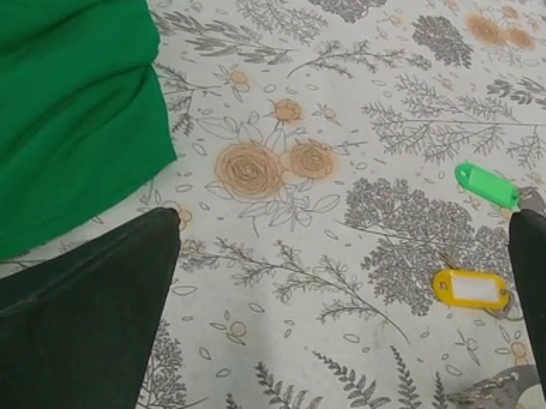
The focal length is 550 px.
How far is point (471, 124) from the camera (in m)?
0.415
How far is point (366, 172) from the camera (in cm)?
34.7
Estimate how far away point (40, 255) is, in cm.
24.4
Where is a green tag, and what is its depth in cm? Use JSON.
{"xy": [478, 181], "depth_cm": 37.8}
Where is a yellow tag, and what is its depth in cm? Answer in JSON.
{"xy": [456, 287], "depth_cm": 31.8}
